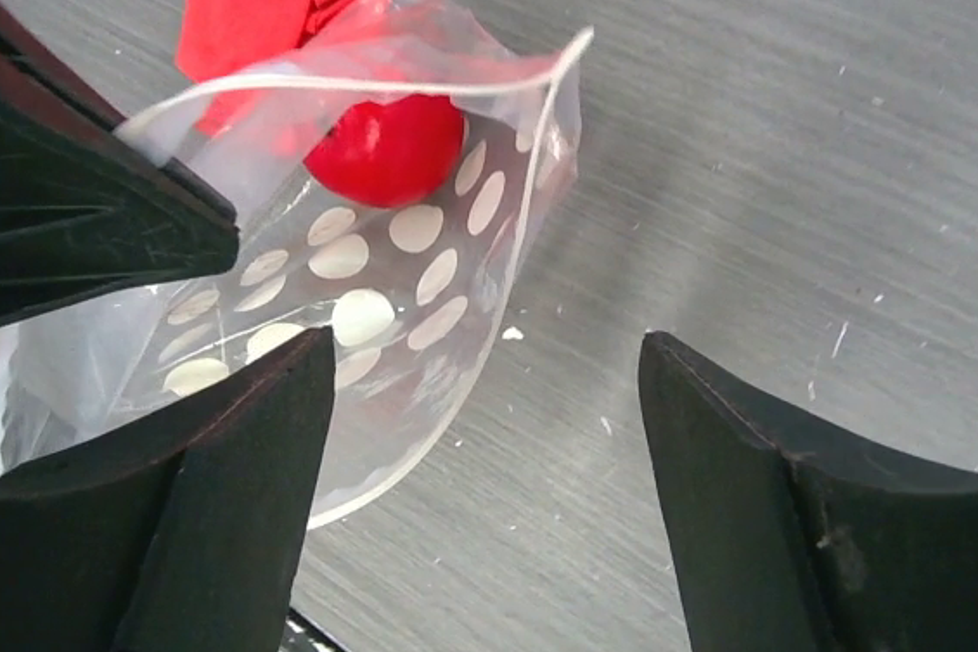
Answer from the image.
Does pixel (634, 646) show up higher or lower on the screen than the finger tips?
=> Lower
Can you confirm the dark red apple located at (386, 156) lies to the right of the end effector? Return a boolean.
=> False
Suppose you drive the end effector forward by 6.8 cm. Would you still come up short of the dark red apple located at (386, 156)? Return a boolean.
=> True
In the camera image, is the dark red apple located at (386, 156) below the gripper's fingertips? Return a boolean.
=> False
